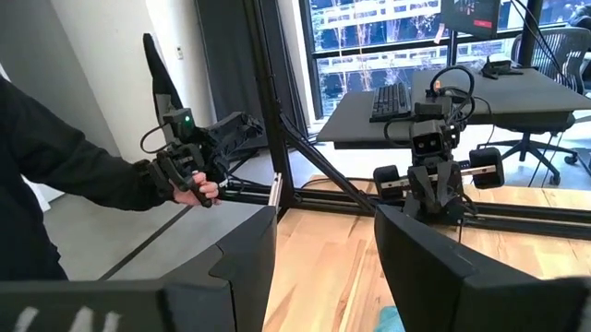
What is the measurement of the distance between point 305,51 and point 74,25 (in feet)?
8.001

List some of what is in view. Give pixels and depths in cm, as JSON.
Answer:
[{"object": "keyboard", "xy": [392, 100], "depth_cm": 126.3}]

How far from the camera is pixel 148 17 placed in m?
2.660

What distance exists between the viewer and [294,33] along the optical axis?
340.6 centimetres

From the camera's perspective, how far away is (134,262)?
2.041 metres

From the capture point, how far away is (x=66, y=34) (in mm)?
3087

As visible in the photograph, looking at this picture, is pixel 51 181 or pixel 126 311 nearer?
pixel 126 311

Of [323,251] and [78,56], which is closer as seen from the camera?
[323,251]

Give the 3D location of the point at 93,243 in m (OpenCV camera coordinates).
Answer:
(-1.640, 0.611, 2.323)

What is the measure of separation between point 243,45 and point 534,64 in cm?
256.3

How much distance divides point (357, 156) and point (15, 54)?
14.249 feet

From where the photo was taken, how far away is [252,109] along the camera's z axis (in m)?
3.265

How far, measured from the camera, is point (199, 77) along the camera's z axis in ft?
10.609

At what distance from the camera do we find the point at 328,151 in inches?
42.98

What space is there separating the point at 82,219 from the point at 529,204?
3.242 meters

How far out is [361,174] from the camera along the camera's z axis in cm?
92.3

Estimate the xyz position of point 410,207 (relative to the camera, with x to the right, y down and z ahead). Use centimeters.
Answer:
(25.1, 9.6, 68.6)

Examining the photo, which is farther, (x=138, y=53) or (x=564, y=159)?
(x=138, y=53)
